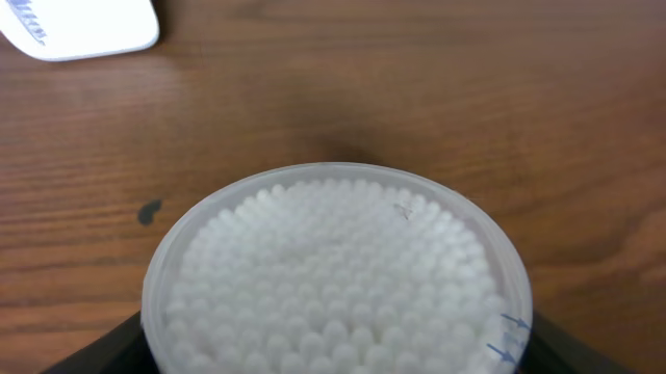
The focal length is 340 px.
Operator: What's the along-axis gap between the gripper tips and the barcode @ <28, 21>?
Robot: approx. 0.153 metres
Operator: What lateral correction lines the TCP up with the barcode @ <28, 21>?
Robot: 0.183 metres left
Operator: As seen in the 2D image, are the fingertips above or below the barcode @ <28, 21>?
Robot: below
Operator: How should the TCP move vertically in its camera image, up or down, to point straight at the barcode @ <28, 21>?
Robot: up
